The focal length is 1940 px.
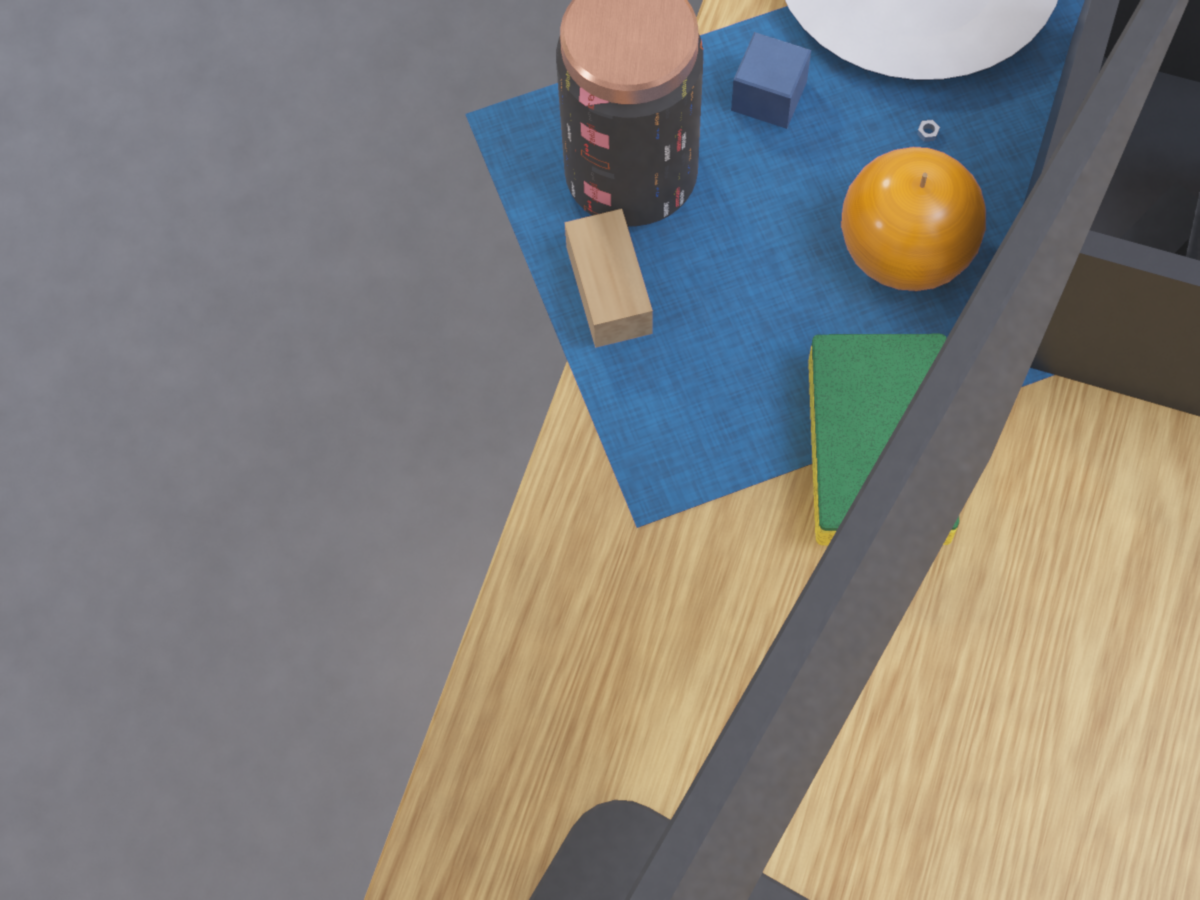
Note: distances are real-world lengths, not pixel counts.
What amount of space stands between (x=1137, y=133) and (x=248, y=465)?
3.506 feet

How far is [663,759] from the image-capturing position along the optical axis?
2.935ft

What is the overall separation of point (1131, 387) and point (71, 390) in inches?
48.35

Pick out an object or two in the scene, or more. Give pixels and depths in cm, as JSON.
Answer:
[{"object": "jar", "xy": [630, 105], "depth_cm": 89.7}, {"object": "cube", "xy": [770, 80], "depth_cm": 99.6}]

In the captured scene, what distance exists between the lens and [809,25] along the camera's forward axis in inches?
40.48

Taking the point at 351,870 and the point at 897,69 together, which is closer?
the point at 897,69

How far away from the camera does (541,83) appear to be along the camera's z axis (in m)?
2.02

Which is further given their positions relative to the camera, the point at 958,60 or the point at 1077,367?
the point at 958,60

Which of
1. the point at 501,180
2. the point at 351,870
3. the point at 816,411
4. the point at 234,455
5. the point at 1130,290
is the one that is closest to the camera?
the point at 1130,290

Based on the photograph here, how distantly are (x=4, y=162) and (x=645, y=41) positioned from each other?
50.51 inches

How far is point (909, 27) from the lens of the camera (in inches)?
40.91

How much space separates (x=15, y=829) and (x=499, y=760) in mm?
984

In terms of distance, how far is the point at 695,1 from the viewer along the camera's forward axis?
205.8 cm

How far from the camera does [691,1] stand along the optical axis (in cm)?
205.8

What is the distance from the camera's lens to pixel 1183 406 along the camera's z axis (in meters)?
0.95

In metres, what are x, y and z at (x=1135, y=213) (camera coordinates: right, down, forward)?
(0.274, -0.121, 0.994)

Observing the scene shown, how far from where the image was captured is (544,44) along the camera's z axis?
204.2cm

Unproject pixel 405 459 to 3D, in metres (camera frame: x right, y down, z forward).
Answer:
(-0.187, 0.009, 1.864)
